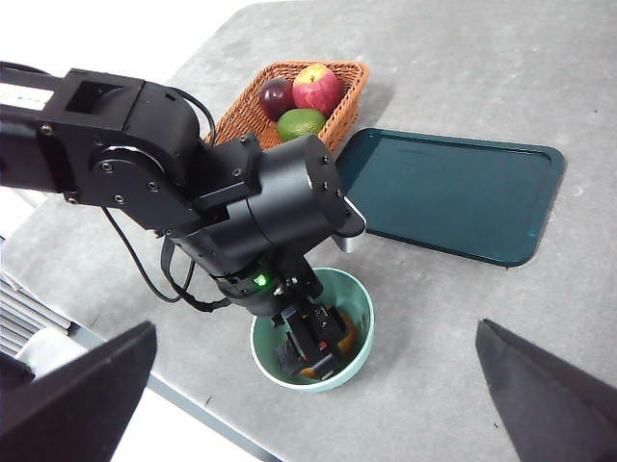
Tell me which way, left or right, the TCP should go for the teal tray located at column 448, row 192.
Right.
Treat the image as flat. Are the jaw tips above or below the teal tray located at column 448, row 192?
Below.
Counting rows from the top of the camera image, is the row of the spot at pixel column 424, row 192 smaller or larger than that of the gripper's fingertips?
Smaller.
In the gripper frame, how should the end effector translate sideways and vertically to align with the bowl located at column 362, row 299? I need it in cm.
Right by 4 cm, then down by 13 cm.
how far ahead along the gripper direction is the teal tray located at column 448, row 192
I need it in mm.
380 mm.
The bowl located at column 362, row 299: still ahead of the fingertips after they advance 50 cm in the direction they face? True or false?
False.
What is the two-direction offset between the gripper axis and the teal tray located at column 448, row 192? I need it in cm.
Right by 15 cm, then down by 7 cm.
